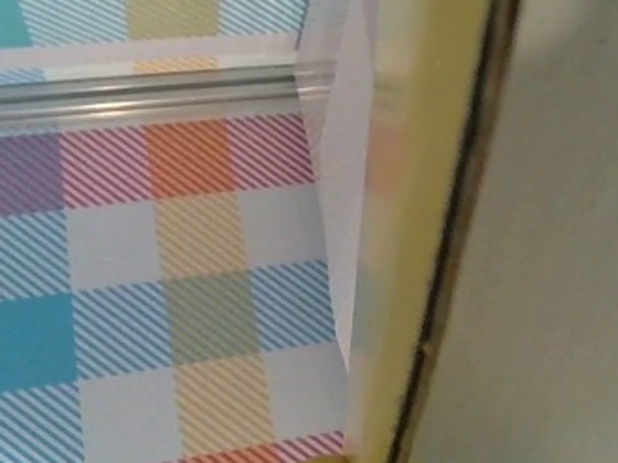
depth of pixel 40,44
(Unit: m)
The depth is 0.710m.
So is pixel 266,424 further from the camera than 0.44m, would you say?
yes
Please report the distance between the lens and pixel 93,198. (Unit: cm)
Maybe 76.8cm.
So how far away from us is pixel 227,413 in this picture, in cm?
71.5cm or so.
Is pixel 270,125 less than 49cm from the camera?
no
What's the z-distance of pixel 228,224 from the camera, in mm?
Maybe 778mm.
